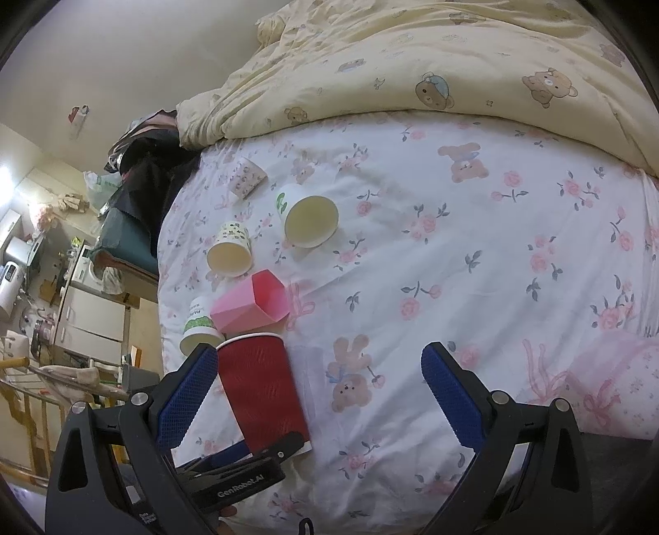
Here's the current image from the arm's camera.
| dist pixel (x=445, y=258) to pixel (x=434, y=329) (millimetres) | 67 |
| viewer distance to pixel (x=434, y=329) (millimetres) | 201 |
| distant one of pixel (x=236, y=322), pixel (x=433, y=284) | pixel (x=236, y=322) |
| pixel (x=353, y=458) depth (from camera) (millimetres) | 185 |
| extra camera distance pixel (x=445, y=258) compared to pixel (x=504, y=390) (millimetres) | 79 |
| pixel (x=274, y=123) camera distance (millimetres) | 474 |
| pixel (x=274, y=123) to pixel (x=353, y=458) dist (millimetres) | 586 |
| spatial distance pixel (x=236, y=322) to pixel (x=433, y=284) (millimetres) | 228 |
